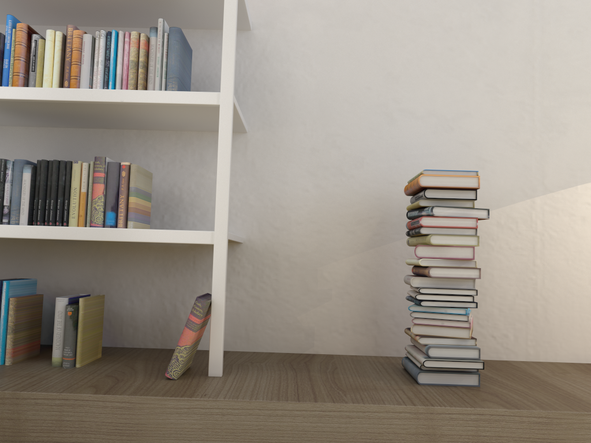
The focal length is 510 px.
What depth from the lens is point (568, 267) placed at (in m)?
2.10

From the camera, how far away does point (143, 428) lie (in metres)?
1.38

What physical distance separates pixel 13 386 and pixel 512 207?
6.23 ft

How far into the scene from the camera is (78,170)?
1.76m

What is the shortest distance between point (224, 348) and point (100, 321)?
50cm

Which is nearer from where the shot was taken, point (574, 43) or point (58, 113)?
point (58, 113)

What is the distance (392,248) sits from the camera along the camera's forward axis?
6.94ft

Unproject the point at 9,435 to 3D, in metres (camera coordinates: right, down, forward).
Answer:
(-0.77, 0.58, 1.39)

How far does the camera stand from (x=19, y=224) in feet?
5.67

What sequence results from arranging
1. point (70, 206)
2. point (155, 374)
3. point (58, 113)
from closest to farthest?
point (155, 374), point (70, 206), point (58, 113)

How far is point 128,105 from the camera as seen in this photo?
1.81 metres

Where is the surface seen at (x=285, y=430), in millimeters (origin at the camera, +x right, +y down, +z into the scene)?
(-27, 561, 1377)

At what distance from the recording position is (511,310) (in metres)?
2.09

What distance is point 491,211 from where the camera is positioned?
2.12 m

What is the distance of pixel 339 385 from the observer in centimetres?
158

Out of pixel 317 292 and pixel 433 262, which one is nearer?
pixel 433 262

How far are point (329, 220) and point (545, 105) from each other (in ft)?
3.39

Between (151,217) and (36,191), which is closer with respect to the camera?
(36,191)

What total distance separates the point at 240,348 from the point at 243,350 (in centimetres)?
2

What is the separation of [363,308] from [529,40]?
1.33 m

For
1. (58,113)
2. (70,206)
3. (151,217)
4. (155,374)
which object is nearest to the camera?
(155,374)

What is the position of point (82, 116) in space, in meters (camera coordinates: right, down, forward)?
(-0.83, -0.41, 1.98)

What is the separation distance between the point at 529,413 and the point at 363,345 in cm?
80
